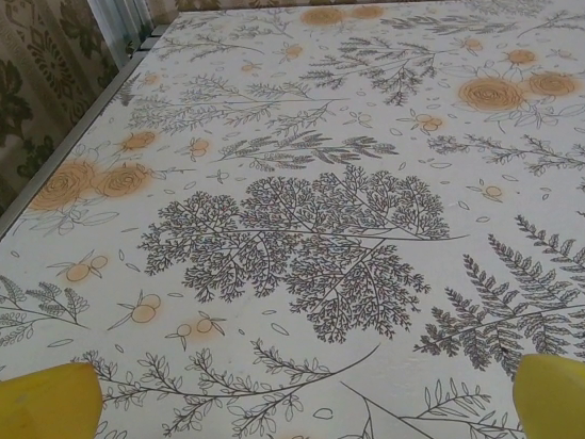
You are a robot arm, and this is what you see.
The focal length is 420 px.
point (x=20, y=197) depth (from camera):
10.5 in.
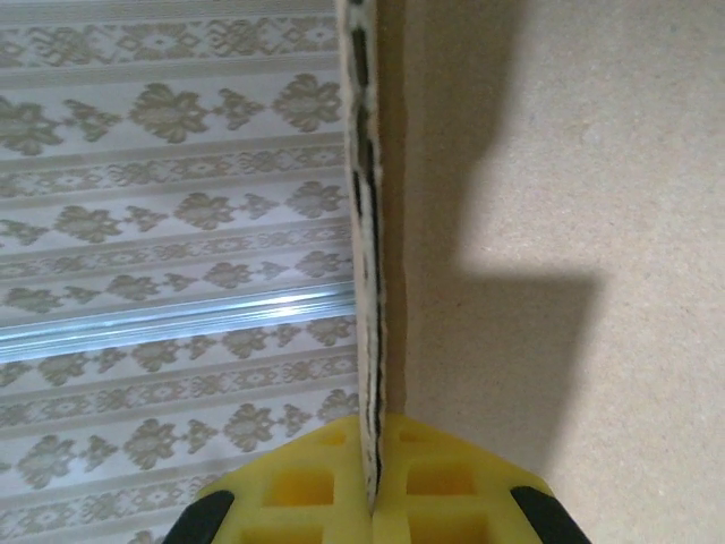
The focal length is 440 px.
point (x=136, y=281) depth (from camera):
24.7 in.
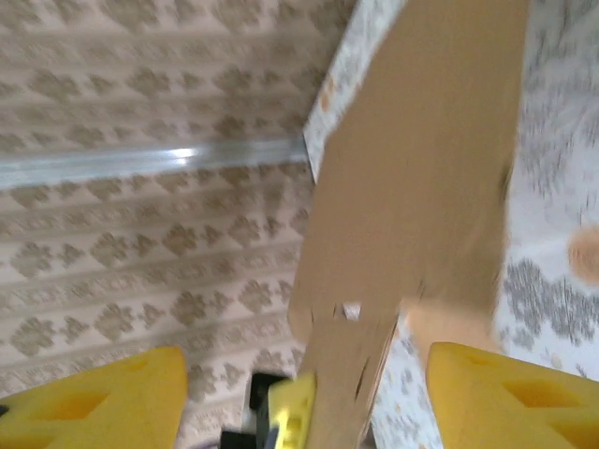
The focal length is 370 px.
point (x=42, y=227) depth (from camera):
27.7 in.
